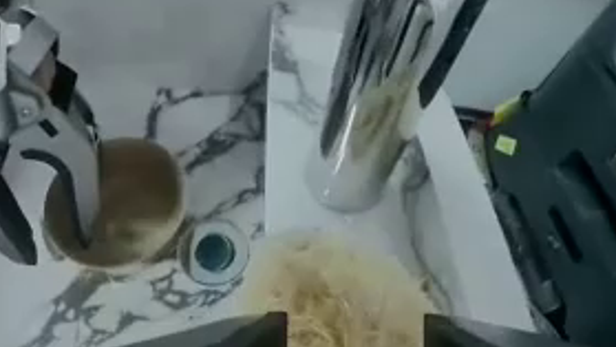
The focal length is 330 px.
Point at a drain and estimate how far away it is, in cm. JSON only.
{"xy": [210, 253], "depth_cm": 26.9}
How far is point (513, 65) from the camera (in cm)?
73.3
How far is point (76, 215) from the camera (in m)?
0.20
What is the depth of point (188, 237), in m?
0.27
